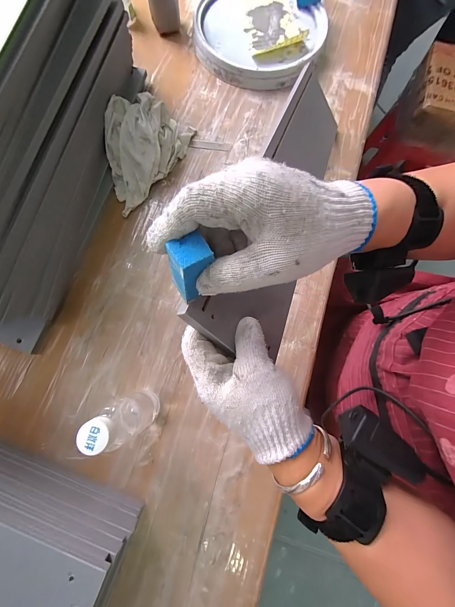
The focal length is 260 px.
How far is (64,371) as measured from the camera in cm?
44.7

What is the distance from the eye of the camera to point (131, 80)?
0.577 metres

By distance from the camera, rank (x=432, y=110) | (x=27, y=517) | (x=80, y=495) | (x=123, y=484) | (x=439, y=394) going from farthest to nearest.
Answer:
(x=432, y=110)
(x=123, y=484)
(x=80, y=495)
(x=27, y=517)
(x=439, y=394)

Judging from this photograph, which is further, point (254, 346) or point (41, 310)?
point (41, 310)

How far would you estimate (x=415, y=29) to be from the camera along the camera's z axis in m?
1.001

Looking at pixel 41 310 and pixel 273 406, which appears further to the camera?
pixel 41 310

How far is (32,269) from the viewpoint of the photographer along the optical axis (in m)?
0.420

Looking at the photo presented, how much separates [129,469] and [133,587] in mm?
151

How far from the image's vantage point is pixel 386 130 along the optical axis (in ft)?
3.866

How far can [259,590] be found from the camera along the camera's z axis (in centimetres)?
36.4

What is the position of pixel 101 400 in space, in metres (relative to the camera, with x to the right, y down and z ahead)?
(-0.206, 0.160, 0.432)

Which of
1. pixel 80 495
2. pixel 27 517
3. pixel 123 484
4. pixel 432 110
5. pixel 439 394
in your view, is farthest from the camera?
pixel 432 110

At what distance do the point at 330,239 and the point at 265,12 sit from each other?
76.8 centimetres

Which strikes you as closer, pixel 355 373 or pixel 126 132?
pixel 355 373

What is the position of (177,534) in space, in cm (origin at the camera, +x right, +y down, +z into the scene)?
(-7.4, 34.3, 39.0)

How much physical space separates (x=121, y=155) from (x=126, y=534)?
0.590m

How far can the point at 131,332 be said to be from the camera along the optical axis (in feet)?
1.502

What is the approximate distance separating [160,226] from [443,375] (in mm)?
238

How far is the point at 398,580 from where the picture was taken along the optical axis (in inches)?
7.27

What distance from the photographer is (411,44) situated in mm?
1069

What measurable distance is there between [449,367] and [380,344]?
0.491 feet

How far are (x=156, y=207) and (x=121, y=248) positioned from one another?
0.350 ft

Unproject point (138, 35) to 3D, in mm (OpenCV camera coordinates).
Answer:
(-211, -638, 626)
